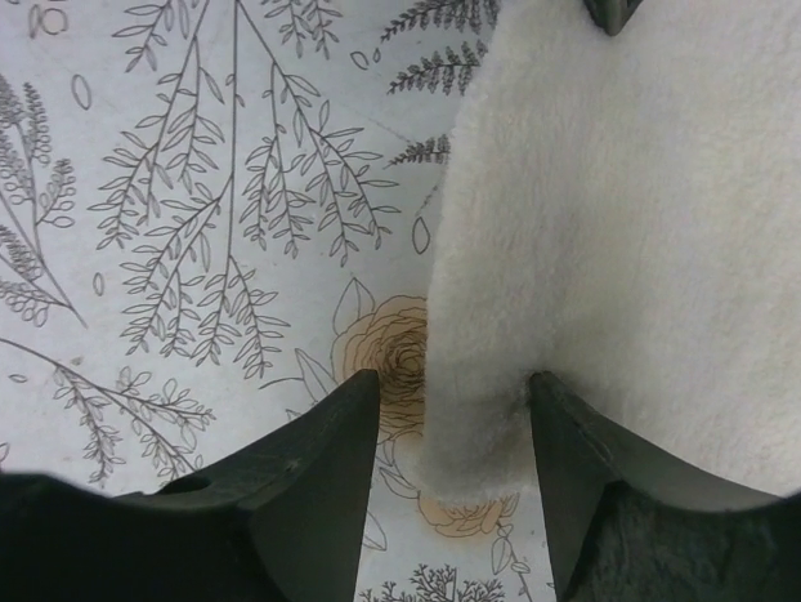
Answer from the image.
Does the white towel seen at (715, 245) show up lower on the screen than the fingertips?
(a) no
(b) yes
a
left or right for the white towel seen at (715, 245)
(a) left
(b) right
b
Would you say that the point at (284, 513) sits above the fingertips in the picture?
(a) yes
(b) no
b
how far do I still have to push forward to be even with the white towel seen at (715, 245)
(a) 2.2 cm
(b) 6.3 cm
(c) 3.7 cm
a
